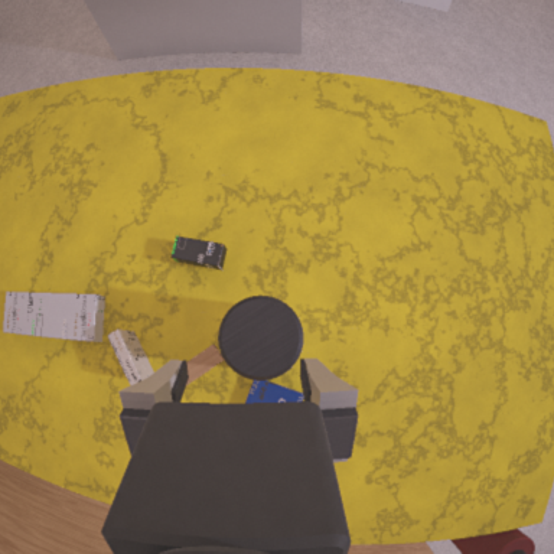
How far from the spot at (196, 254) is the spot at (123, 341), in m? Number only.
0.129
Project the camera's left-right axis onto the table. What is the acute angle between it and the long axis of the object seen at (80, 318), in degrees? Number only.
0
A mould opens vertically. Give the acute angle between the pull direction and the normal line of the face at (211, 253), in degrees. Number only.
0
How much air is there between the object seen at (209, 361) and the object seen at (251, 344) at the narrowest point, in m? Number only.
0.017
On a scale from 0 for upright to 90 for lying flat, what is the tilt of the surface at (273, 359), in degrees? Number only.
90
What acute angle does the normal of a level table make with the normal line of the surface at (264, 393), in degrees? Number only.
0
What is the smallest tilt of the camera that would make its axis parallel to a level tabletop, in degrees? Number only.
79
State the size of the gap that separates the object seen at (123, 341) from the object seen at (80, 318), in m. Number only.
0.032
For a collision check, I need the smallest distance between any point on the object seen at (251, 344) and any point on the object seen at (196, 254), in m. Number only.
0.060
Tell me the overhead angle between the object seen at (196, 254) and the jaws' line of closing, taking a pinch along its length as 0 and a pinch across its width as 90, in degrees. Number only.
13
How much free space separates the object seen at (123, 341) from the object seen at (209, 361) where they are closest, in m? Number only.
0.025
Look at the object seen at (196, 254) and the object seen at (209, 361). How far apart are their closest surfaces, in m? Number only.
0.088
